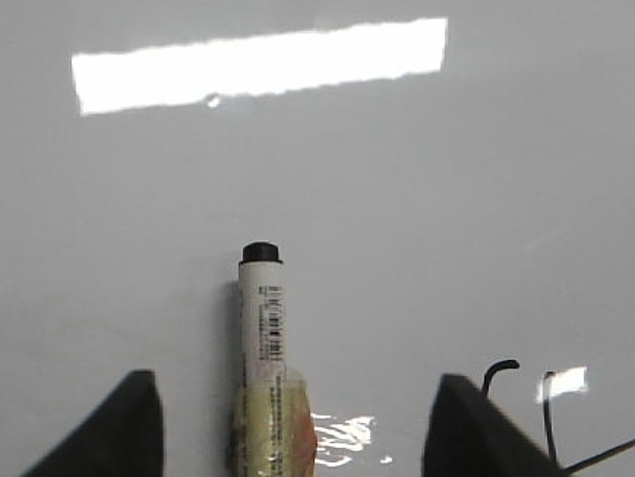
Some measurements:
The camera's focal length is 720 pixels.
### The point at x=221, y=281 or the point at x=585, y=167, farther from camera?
the point at x=585, y=167

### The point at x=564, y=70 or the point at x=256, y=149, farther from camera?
the point at x=564, y=70

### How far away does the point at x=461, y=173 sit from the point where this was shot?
0.307m

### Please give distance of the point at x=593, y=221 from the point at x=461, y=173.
0.063m

